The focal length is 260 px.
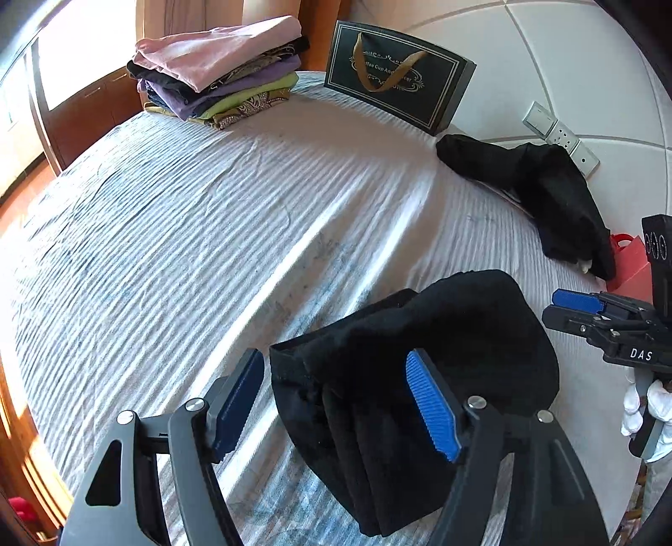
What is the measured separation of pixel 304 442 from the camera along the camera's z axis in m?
0.15

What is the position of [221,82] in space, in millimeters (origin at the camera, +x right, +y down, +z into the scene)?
(-157, -288, 257)

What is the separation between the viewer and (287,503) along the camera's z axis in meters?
0.13

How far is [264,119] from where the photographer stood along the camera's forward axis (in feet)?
1.10

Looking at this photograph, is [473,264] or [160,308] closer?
[160,308]

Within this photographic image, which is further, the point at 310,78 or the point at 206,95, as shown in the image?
the point at 310,78

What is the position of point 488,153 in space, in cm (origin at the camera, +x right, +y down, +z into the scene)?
(22.6, -19.1, 28.6)

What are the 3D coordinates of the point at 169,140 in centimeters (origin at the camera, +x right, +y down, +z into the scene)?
(-24.3, -21.6, 28.4)

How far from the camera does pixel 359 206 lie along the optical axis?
0.872ft

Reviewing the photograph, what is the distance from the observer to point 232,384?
8.5 centimetres

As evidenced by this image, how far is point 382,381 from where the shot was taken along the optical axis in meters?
0.16

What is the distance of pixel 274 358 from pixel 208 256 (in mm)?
109

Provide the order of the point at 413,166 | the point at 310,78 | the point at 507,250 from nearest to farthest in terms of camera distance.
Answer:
the point at 507,250
the point at 413,166
the point at 310,78

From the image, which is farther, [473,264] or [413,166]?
[413,166]

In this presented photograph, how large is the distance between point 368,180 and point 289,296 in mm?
179

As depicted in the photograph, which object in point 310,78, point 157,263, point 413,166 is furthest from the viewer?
point 310,78

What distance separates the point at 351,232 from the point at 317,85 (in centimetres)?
44.6

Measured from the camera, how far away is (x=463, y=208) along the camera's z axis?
0.30 m

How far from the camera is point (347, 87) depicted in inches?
16.58

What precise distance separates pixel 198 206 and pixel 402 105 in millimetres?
406

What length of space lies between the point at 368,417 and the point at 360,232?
0.551 ft

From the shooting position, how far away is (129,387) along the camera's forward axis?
5.55 inches

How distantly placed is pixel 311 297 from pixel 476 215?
0.838ft
